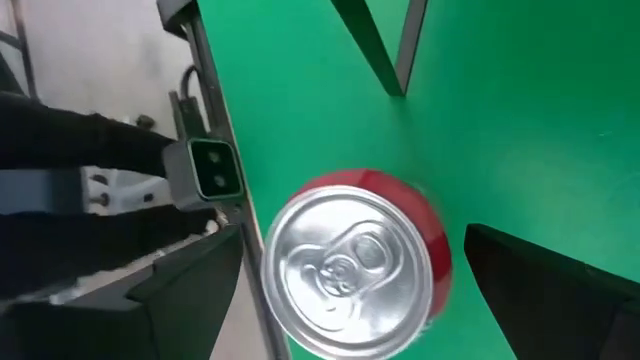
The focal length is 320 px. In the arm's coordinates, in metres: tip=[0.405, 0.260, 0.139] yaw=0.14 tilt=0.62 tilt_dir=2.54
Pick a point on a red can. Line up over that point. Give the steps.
Red can: pixel (349, 265)
Spot straight below the gripper: (352, 236)
Offset right in the picture ≈ 0.004 m
Offset up in the picture ≈ -0.007 m
Picture right, in the arm's axes = (cos(yaw), sin(yaw)) = (cos(0.14), sin(0.14)) = (0.990, 0.140)
Picture up, in the arm's axes = (-sin(yaw), cos(yaw)) = (-0.140, 0.990)
Move = offset right × picture right + offset up × picture up = 0.004 × (0.990, 0.140) + (-0.007) × (-0.140, 0.990) = (0.005, -0.006) m
Goal = tip + move = (0.405, 0.260) + (0.005, -0.006) = (0.410, 0.254) m
Length of the move = √(0.005² + (-0.006)²) = 0.008 m
Lined up already (within 0.02 m)? 0.008 < 0.02, so yes
